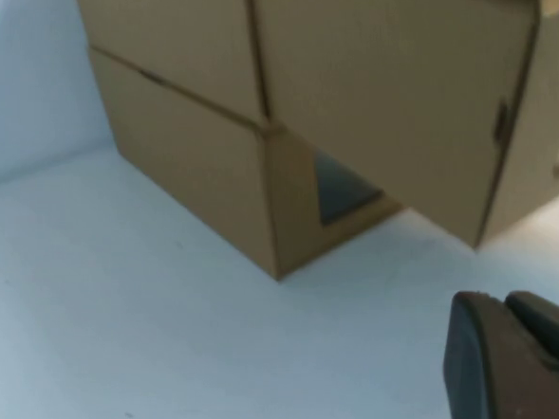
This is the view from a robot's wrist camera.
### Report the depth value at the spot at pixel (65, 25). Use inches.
22.4 in

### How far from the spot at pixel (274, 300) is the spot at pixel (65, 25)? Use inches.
13.8 in

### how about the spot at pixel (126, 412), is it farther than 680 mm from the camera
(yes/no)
no

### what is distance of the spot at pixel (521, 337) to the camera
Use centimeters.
9.6 cm

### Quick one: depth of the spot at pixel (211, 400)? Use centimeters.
36.5 cm

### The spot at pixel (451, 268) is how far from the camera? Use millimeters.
436 mm

